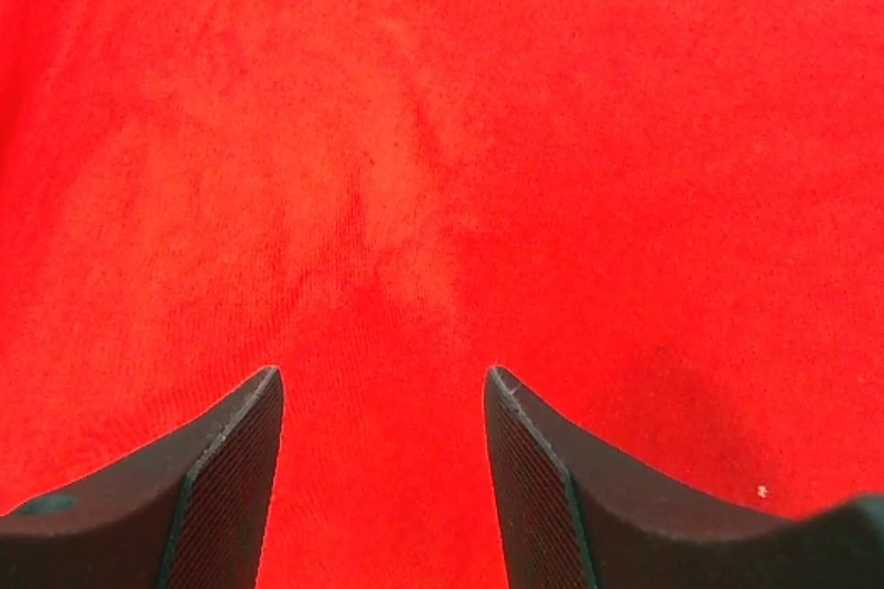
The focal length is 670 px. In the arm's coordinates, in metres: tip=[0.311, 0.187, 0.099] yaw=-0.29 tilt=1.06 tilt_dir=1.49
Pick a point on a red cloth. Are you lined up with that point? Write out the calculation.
Red cloth: pixel (384, 141)
Spot straight below the gripper: (471, 387)
Error right in the picture ≈ -0.030 m
Error up in the picture ≈ 0.091 m
Picture right, in the arm's axes = (cos(yaw), sin(yaw)) = (cos(-0.29), sin(-0.29)) = (0.958, -0.286)
Picture up, in the arm's axes = (-sin(yaw), cos(yaw)) = (0.286, 0.958)
Move = error right × picture right + error up × picture up = -0.030 × (0.958, -0.286) + 0.091 × (0.286, 0.958) = (-0.003, 0.096) m
New position = tip + move = (0.311, 0.187) + (-0.003, 0.096) = (0.308, 0.283) m
Distance to move = √((-0.003)² + 0.096²) = 0.096 m
Lined up (within 0.02 m)? 0.096 ≥ 0.02, so no
